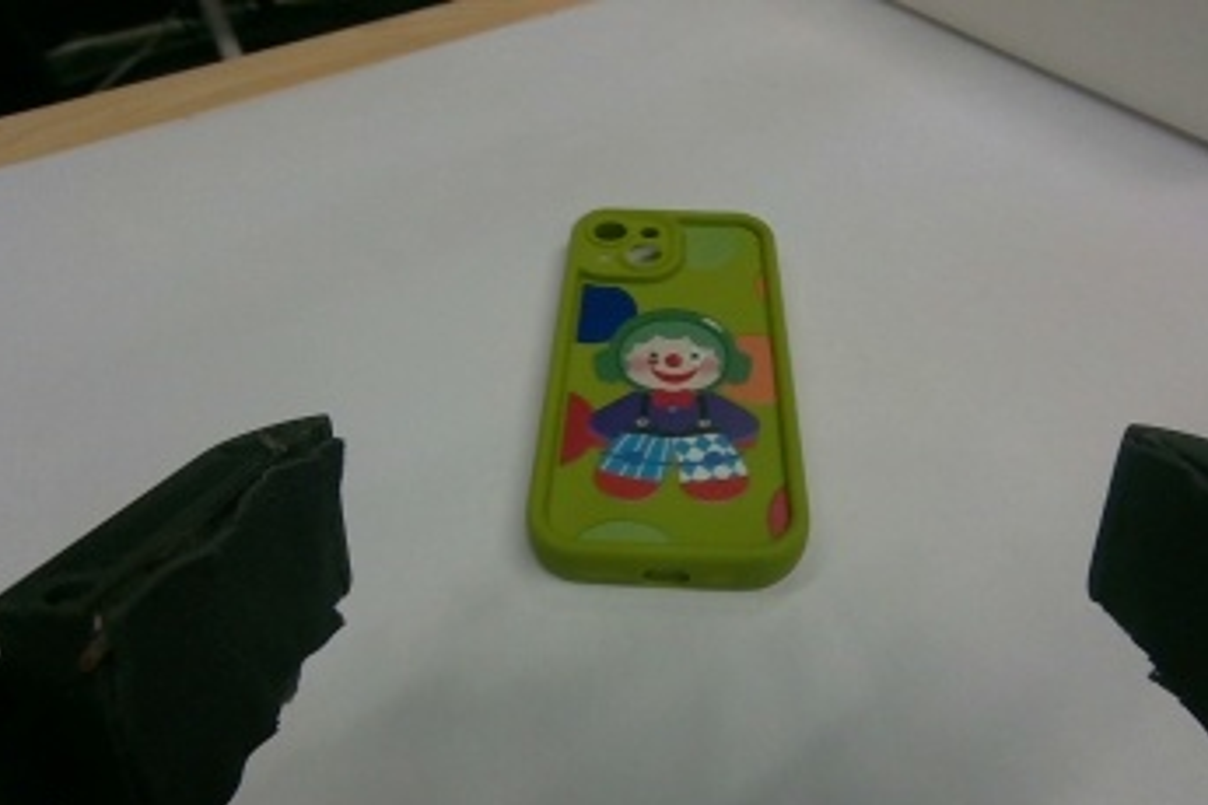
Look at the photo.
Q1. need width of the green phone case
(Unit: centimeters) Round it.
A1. Approx. 7 cm

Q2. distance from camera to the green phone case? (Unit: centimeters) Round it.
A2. Approx. 21 cm

